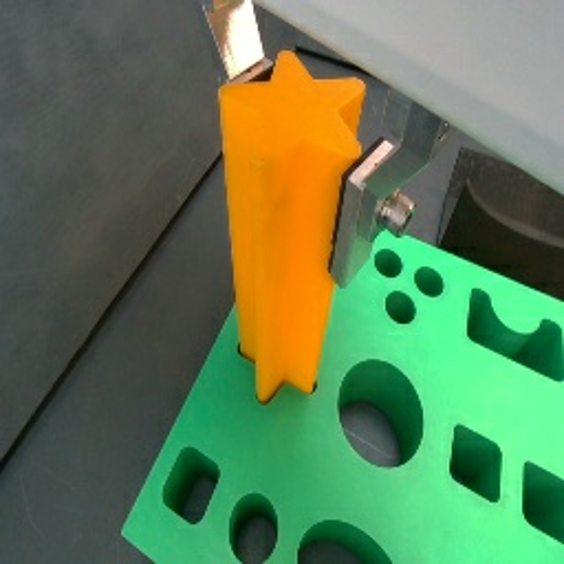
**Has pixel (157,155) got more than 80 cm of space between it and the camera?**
No.

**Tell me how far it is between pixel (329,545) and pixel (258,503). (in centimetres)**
Close to 5.3 cm.

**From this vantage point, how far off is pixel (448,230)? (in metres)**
The depth is 0.311 m.

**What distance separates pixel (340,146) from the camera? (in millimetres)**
Estimated at 113 mm.

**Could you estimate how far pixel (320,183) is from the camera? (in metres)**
Roughly 0.120 m from the viewpoint.

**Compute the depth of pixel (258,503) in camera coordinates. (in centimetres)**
Its depth is about 20.6 cm.

